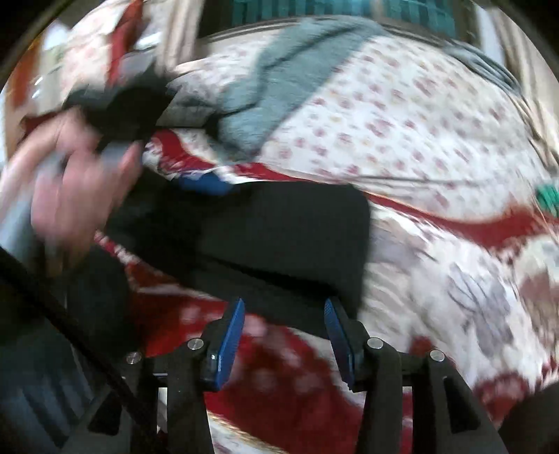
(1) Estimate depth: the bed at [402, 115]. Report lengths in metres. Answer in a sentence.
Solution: It's 0.437 metres away.
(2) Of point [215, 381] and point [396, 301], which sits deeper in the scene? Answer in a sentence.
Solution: Point [396, 301] lies farther out.
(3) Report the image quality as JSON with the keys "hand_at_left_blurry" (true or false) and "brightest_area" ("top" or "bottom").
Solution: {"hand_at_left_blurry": true, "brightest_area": "top"}
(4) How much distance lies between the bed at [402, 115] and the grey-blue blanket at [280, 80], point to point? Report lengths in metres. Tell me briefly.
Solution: Approximately 0.372 metres.
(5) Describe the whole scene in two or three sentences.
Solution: A bed with red and white floral bedding fills most of the view, with a dark folded garment lying on it and a grey-blue blanket draped behind. Two black gripper fingers with blue inner pads reach in from the bottom, and a blurry hand holding a dark object is at the left. A window with curtains is in the background.
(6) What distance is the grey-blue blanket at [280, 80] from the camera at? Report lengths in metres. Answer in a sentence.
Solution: That's 0.512 metres.
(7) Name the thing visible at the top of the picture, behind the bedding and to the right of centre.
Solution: A window
